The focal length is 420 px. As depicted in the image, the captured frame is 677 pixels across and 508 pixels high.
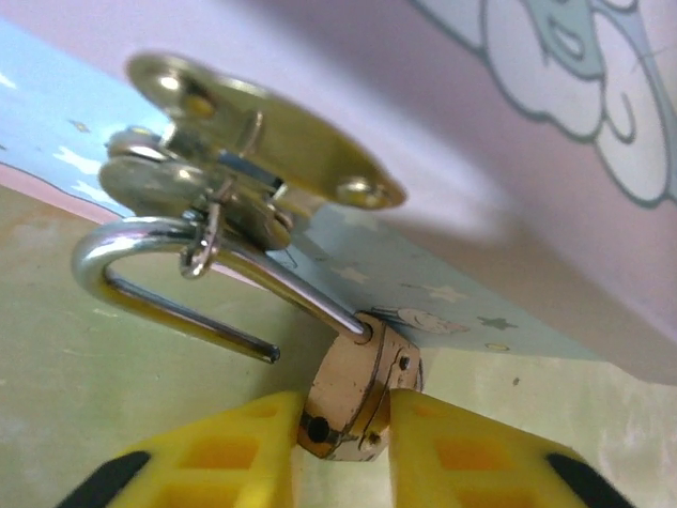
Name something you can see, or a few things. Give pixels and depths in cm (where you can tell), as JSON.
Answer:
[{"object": "small brass padlock", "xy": [356, 399], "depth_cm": 8.4}, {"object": "brass hasp", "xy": [256, 148]}]

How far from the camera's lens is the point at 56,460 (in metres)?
0.07

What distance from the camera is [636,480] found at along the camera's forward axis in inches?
7.30

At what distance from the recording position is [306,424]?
0.08 m

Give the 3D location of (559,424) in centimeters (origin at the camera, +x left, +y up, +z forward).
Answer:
(-8.4, -6.5, 15.8)

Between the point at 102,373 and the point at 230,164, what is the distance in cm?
5.7

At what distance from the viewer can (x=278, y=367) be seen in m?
0.10

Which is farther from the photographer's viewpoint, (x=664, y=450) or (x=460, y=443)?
(x=664, y=450)

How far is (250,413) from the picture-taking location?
0.248ft

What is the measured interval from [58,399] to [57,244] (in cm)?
2.8

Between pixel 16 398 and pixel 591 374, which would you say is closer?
pixel 16 398

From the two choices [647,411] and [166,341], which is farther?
[647,411]

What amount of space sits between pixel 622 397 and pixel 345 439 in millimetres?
169

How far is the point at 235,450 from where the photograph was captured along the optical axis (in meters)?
0.07

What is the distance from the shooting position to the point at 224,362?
0.301ft

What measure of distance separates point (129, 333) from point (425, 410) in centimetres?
5.9

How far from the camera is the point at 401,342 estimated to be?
9.5 cm

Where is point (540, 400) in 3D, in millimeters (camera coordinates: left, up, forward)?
(-74, -54, 153)
